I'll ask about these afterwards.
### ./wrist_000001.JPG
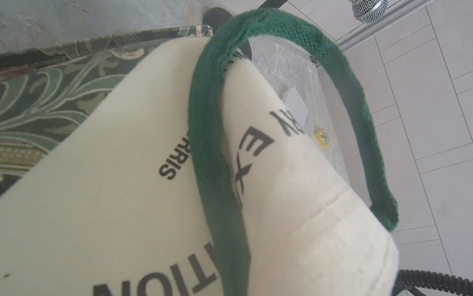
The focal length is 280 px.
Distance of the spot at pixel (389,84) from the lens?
0.813 meters
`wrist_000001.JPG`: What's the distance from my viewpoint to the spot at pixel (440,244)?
0.740 meters
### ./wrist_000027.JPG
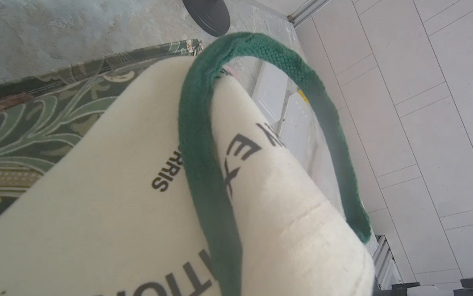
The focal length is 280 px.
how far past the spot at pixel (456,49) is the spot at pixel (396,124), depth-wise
0.116 meters
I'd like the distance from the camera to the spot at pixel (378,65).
0.829 meters
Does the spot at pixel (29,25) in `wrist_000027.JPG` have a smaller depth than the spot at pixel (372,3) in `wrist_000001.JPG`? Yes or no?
yes
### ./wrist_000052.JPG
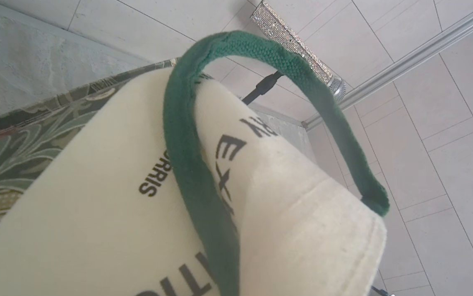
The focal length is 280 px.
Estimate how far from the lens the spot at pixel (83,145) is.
0.133 meters
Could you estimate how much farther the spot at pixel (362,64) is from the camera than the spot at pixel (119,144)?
0.657 meters
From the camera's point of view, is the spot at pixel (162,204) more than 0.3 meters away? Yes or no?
no
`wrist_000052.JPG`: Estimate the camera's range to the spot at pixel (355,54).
0.740 meters
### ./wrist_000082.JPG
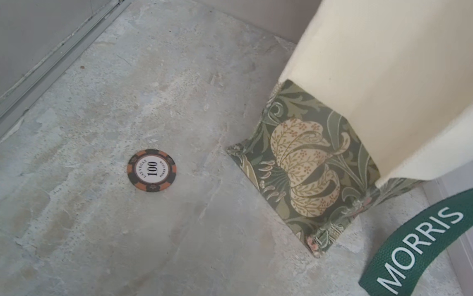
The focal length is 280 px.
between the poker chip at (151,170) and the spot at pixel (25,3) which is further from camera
the spot at pixel (25,3)
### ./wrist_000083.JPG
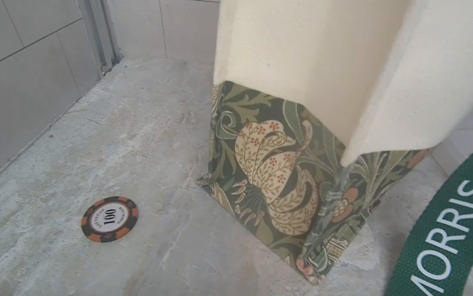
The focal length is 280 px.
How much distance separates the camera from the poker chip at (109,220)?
0.206 meters
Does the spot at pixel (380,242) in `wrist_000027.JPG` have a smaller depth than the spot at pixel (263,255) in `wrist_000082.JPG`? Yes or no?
no
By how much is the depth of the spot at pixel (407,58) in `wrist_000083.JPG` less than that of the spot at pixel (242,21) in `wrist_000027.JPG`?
0.564 meters
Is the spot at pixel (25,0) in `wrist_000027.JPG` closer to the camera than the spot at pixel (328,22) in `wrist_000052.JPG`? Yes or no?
yes
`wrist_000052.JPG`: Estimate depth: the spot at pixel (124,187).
0.121 meters
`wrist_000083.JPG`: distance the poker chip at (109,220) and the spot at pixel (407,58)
0.204 meters
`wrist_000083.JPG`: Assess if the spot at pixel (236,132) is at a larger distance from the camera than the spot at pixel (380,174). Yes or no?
yes
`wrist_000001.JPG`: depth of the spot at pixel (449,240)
0.724 meters
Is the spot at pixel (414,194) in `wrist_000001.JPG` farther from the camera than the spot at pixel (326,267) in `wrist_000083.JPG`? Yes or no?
yes
